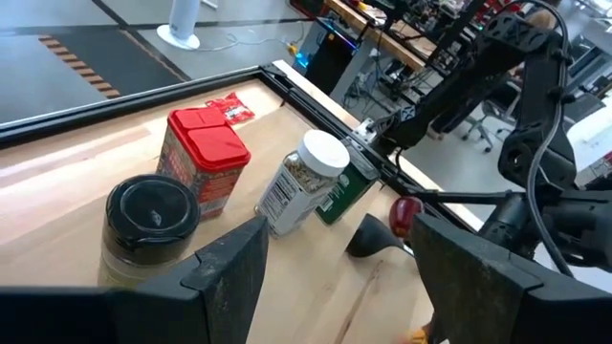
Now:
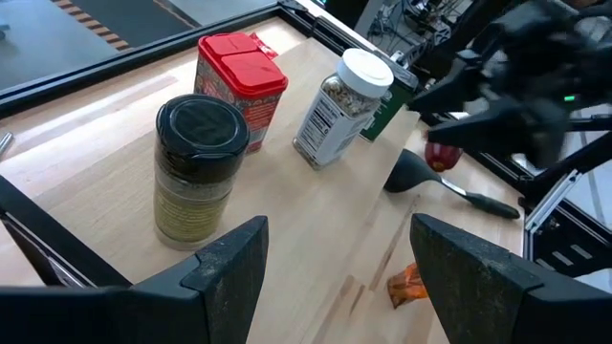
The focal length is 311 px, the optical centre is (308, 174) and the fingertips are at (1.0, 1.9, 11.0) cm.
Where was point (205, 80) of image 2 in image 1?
[171, 148]
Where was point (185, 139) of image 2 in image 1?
[133, 221]
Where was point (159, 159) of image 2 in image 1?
[105, 237]
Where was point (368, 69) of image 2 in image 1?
[326, 152]
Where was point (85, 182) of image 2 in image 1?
[30, 245]
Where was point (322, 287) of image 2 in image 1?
out of view
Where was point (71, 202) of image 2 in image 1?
[10, 265]
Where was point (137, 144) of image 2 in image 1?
[94, 204]
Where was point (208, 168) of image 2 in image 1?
[153, 250]
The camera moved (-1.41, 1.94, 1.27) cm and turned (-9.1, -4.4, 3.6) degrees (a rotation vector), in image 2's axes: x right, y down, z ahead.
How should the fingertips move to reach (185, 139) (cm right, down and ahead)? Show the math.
In image 1: (133, 221)
Lens distortion: small
Corrected for the turn = (133, 221) rotated by (9.1, 4.4, -3.6) degrees = (167, 180)
Disparity in y = 180 - 139 = 41 px
Pixels from centre = 180 - 174 = 6 px
Depth = (focal length × move down - pixels from centre × move ahead) / disparity = (311 × 1.94 - 6 × 1.27) / 41 = (603.34 - 7.62) / 41 = 595.72 / 41 = 14.5 cm
Right of the camera = (x - centre x) × depth / focal length = (185 - 308) × 14.5 / 311 = -5.7 cm
Down from the camera = (y - centre y) × depth / focal length = (139 - 174) × 14.5 / 311 = -1.6 cm
Offset = (right, down, depth) - fingertips = (-5.7, -1.6, 14.5) - (1.0, 1.9, 11.0) = (-6.7, -3.5, 3.5) cm
Between the fingers? no
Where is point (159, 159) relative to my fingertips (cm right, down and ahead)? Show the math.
In image 1: (105, 237)
Lens distortion: small
Corrected for the turn = (105, 237) rotated by (9.1, 4.4, -3.6) degrees = (144, 196)
Disparity in y = 196 - 159 = 37 px
Pixels from centre = 196 - 174 = 22 px
Depth = (focal length × move down - pixels from centre × move ahead) / disparity = (311 × 1.94 - 22 × 1.27) / 37 = (603.34 - 27.94) / 37 = 575.4 / 37 = 15.6 cm
Right of the camera = (x - centre x) × depth / focal length = (159 - 308) × 15.6 / 311 = -7.5 cm
Down from the camera = (y - centre y) × depth / focal length = (159 - 174) × 15.6 / 311 = -0.8 cm
Offset = (right, down, depth) - fingertips = (-7.5, -0.8, 15.6) - (1.0, 1.9, 11.0) = (-8.5, -2.7, 4.6) cm
Between the fingers? no
